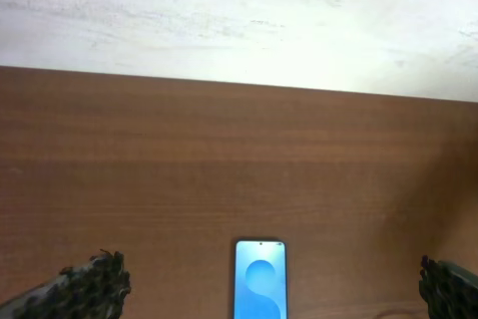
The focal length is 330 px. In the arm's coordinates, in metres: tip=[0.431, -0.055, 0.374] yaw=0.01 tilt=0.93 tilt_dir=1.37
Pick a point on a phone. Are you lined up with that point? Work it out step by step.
Phone: at (259, 270)
Going straight down, the gripper lands at: (202, 304)
Error right in the picture: about 0.073 m
Error up in the picture: about 0.046 m
Picture right, in the arm's axes = (cos(yaw), sin(yaw)) = (cos(0.01), sin(0.01)) = (1.000, 0.010)
Picture up, in the arm's axes = (-sin(yaw), cos(yaw)) = (-0.010, 1.000)
Move = error right * picture right + error up * picture up = 0.073 * (1.000, 0.010) + 0.046 * (-0.010, 1.000) = (0.073, 0.047) m
Target = tip + move = (0.431, -0.055) + (0.073, 0.047) = (0.504, -0.008) m
Length of the move = sqrt(0.073^2 + 0.047^2) = 0.087 m
Lined up (within 0.02 m)? 0.087 >= 0.02, so no
